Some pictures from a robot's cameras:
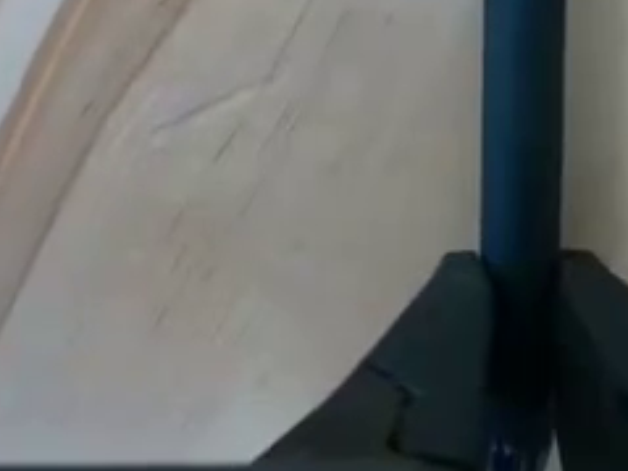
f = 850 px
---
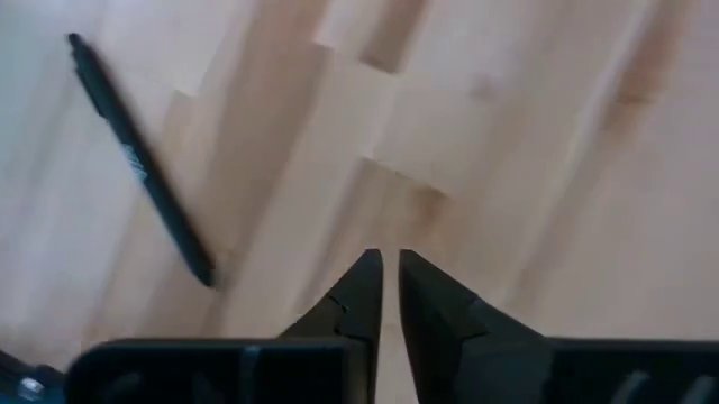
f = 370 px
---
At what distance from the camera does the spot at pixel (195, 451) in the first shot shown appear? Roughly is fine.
Approx. 4 inches.
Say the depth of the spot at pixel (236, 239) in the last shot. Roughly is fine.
Approx. 7 inches.
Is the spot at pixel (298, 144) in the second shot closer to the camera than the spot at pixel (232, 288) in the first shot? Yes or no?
No.
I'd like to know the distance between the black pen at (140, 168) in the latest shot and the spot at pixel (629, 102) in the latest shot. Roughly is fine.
Approx. 9 inches.
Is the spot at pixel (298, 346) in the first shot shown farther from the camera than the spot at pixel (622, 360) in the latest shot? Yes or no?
Yes.
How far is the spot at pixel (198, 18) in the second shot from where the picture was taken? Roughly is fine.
Approx. 7 inches.
